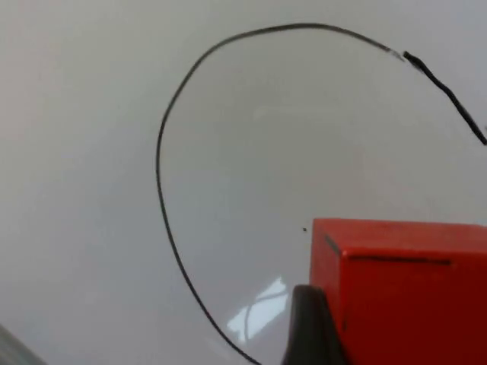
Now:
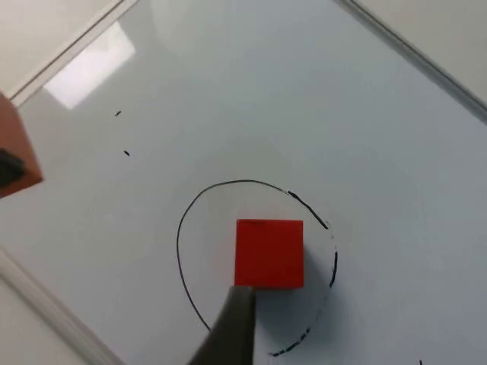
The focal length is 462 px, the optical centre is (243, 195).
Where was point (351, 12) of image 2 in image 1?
out of view
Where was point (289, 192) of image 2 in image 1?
[406, 55]
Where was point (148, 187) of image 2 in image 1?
[86, 46]
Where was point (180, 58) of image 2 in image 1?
out of view
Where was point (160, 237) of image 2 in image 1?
[120, 160]
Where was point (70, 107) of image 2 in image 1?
out of view
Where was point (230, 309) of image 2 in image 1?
on the gripper
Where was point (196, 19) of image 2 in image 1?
out of view
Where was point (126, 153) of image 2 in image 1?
out of view
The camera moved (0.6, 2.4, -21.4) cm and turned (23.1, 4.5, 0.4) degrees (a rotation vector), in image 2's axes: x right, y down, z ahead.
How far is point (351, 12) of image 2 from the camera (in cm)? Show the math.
In image 1: out of view, so can't triangulate
Depth by eye ≈ 44.4 cm
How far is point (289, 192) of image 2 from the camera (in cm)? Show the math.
In image 1: (406, 55)
Lens distortion: small
Without the rotation = (406, 55) rotated by (-23.1, -4.5, -0.4) degrees = (360, 246)
Shift in x = 360 - 289 = 71 px
Pixels from centre = 360 - 243 = 117 px
Depth = (focal length · move right - pixels from centre · move ahead) / shift = (462 · 0.6 - 117 · (-21.4)) / 71 = (277.2 - (-2503.8)) / 71 = 2781 / 71 = 39.2 cm
